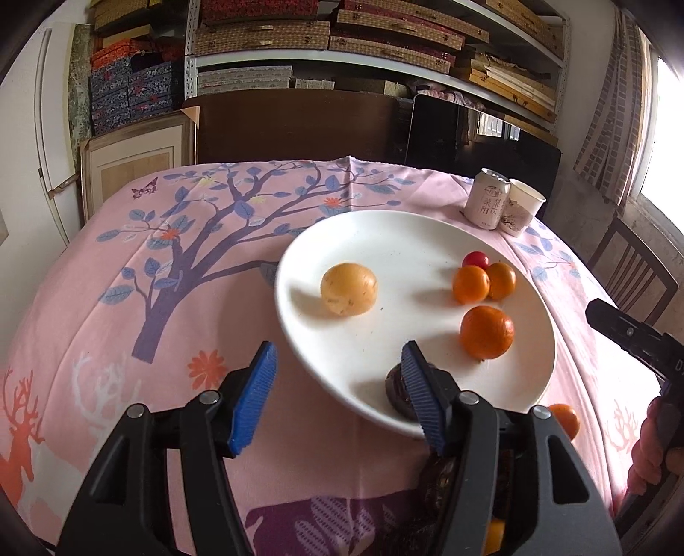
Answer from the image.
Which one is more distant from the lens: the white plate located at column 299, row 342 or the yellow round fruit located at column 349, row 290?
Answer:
the yellow round fruit
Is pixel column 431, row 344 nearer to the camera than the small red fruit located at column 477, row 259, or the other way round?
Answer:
pixel column 431, row 344
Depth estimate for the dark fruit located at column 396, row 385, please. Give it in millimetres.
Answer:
141 millimetres
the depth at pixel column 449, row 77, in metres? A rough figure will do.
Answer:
0.83 metres
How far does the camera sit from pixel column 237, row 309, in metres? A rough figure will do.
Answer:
0.21 metres
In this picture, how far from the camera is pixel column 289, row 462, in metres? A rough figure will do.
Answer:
0.13 metres
